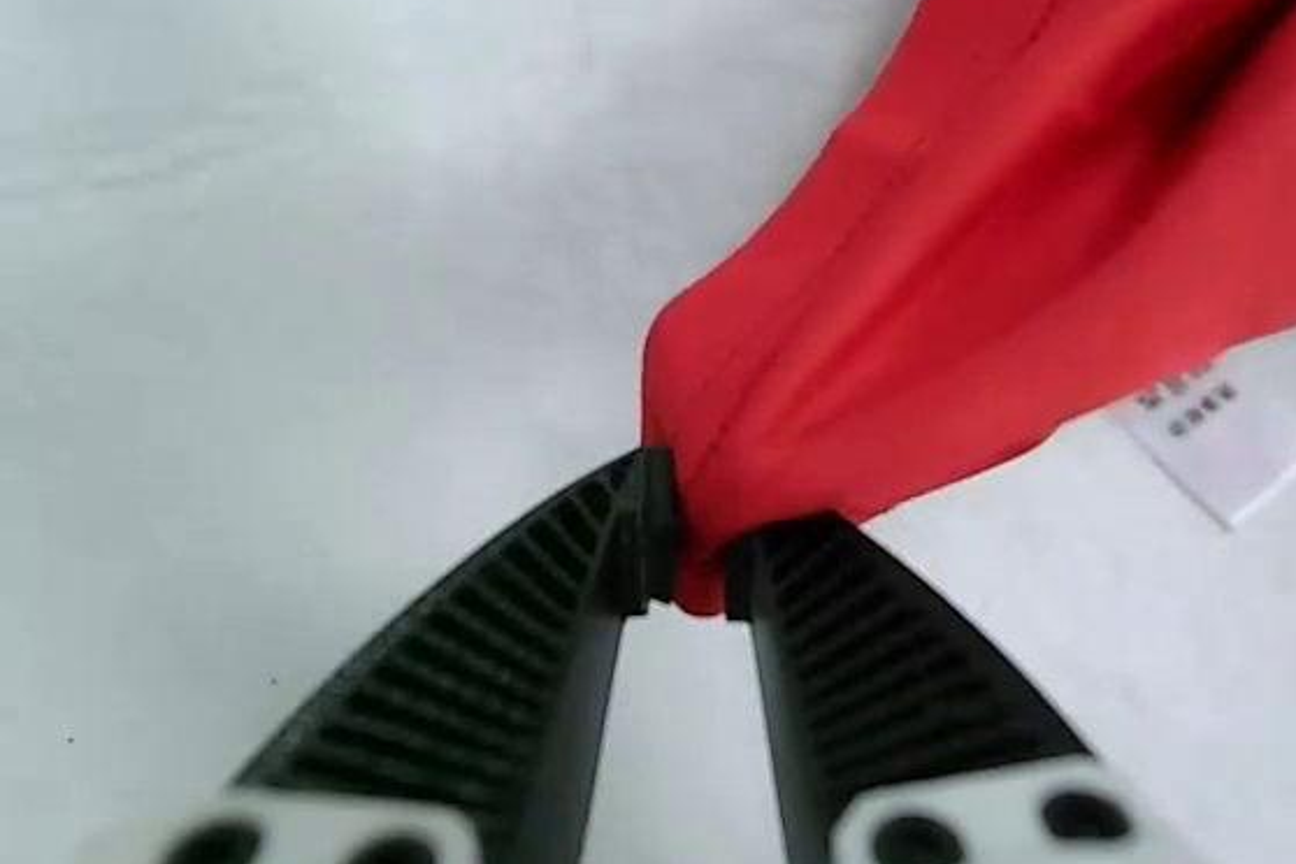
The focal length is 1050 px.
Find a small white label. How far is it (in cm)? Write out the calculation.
Pixel: (1220, 440)
Opposite edges: (1172, 480), (1257, 394)
Span in the image = √((1257 − 1172)² + (480 − 394)²) = 121 px
Real span ≈ 2.0 cm
Distance from the camera = focal length × real span / span in the image = 1050 × 2.0 / 121 = 17.4 cm
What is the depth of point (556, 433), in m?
0.202
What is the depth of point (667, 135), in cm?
18.7
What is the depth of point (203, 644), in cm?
22.4
